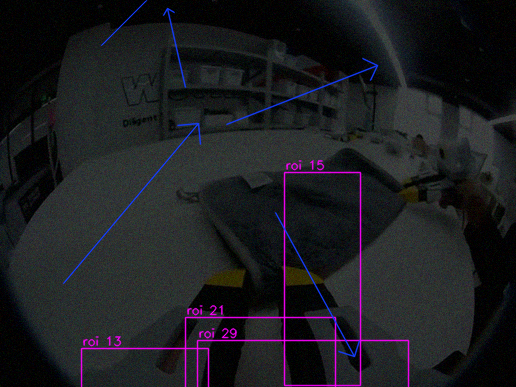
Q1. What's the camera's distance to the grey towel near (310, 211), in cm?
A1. 18.0 centimetres.

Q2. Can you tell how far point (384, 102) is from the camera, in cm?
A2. 388.0 centimetres.

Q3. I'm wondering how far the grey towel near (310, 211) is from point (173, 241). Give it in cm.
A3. 14.9 centimetres.

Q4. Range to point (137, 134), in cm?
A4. 188.0 centimetres.

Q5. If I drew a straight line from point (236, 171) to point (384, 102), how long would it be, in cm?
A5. 614.9 centimetres.

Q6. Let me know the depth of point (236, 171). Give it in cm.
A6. 35.3 centimetres.

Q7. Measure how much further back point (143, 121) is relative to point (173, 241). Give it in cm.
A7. 170.9 centimetres.

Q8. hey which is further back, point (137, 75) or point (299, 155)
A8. Point (137, 75).

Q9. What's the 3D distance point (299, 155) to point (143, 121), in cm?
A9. 242.8 centimetres.

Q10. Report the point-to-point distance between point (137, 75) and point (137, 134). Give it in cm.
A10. 90.7 centimetres.

